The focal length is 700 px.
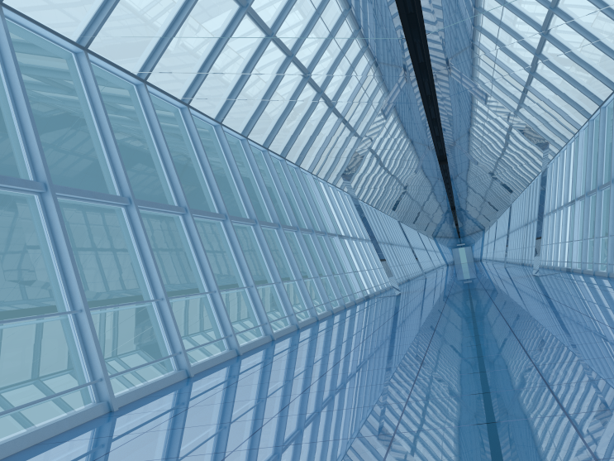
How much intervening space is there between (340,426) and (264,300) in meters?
22.9

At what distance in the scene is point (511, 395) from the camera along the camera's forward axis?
5240mm

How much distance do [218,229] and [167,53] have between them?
2018cm

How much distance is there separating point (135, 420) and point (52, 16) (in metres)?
4.76

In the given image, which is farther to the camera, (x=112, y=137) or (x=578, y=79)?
(x=578, y=79)

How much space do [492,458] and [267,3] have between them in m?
5.14

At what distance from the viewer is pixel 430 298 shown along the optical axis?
1992 centimetres

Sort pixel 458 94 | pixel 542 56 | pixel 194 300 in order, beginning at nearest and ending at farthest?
pixel 542 56, pixel 458 94, pixel 194 300

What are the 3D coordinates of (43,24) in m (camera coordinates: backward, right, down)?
(-8.74, -3.40, -2.59)

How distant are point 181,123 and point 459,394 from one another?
3082cm

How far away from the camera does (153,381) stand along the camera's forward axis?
8520 mm

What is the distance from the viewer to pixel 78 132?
127 feet

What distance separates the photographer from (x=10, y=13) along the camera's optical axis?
8242 millimetres

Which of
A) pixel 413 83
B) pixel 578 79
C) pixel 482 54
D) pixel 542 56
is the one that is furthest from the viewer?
pixel 578 79

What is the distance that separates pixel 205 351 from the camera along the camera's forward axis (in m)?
29.3

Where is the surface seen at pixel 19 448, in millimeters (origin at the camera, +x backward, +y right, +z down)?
(-6015, -2168, 1564)

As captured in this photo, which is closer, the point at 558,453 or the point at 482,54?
the point at 558,453

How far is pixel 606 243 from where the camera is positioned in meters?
29.9

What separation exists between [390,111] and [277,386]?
22.7ft

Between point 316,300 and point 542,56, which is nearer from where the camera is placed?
point 542,56

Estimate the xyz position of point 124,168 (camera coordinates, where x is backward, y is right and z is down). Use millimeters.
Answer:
(-9701, -2476, -844)

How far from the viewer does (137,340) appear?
32.6 meters

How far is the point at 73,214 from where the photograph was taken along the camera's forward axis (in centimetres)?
3722
